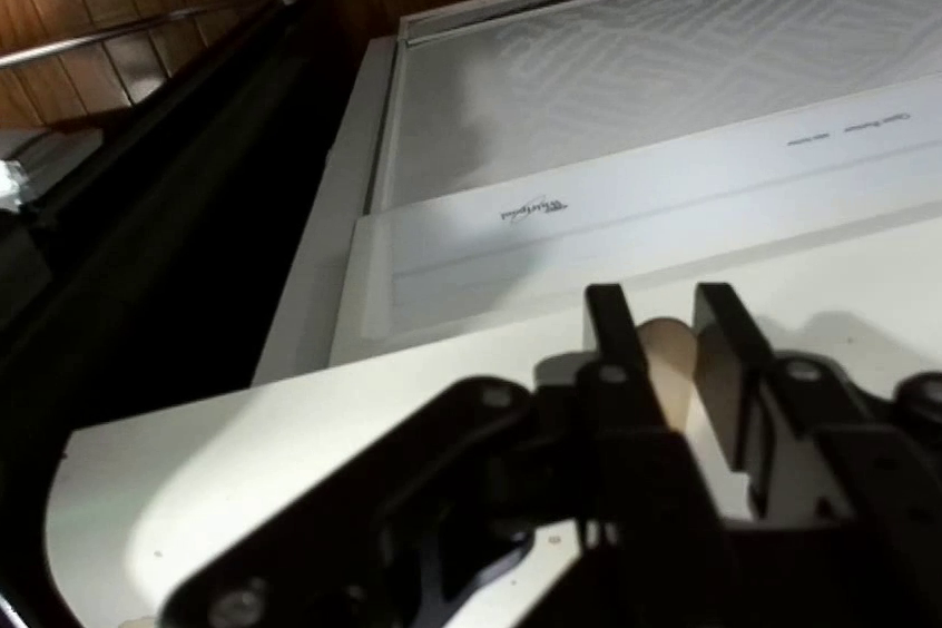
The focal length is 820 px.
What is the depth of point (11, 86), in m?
1.04
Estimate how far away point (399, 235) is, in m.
0.35
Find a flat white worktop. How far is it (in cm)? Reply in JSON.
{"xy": [266, 449], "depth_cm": 19.8}
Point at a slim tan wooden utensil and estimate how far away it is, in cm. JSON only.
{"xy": [671, 368], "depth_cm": 17.7}
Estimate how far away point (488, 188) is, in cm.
37.0
